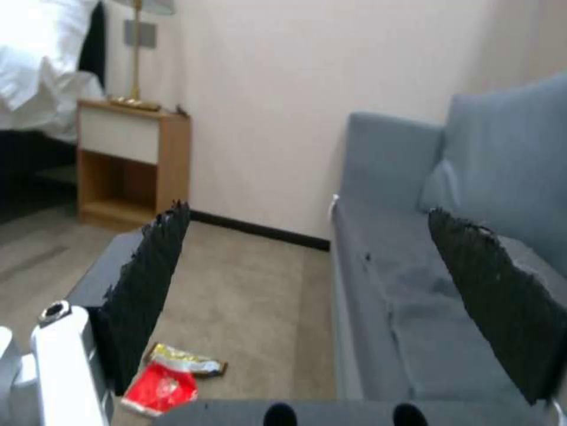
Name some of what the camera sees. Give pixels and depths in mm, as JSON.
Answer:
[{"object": "red packet", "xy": [159, 387], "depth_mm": 661}]

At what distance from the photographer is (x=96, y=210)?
4.462ft

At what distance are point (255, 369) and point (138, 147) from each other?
909mm

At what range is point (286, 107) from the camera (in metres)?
1.510

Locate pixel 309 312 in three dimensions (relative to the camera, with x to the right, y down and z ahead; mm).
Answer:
(94, 282, 1093)

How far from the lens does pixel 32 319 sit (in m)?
0.801

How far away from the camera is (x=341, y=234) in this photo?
0.867 meters

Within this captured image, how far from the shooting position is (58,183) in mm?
1724

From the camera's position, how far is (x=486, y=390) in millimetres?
345

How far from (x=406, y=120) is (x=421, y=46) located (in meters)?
0.308

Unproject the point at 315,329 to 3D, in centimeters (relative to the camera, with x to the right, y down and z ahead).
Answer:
(10.8, 30.8, 101.7)

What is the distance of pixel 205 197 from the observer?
162.7cm

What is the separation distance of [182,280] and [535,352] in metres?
1.150

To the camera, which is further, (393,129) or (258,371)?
(393,129)

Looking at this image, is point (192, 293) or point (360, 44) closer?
point (192, 293)

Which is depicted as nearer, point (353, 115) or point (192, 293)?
point (192, 293)

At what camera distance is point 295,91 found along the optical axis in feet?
4.895

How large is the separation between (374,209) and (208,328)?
27.04 inches
